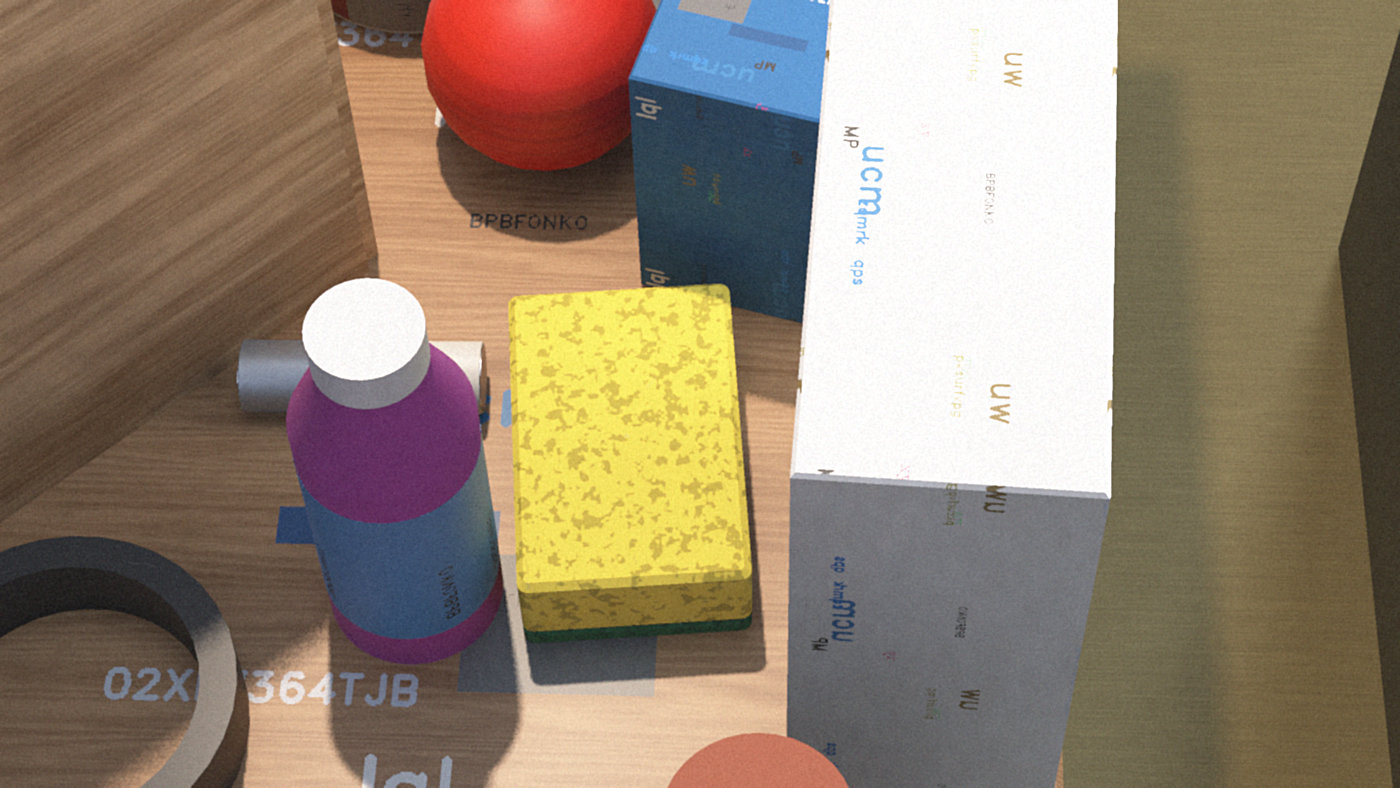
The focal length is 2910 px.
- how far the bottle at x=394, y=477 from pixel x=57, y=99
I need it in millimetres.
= 127
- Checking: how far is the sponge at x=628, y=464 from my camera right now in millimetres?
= 804
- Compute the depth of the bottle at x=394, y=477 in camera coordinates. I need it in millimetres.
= 729
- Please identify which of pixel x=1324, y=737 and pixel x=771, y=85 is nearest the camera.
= pixel x=771, y=85
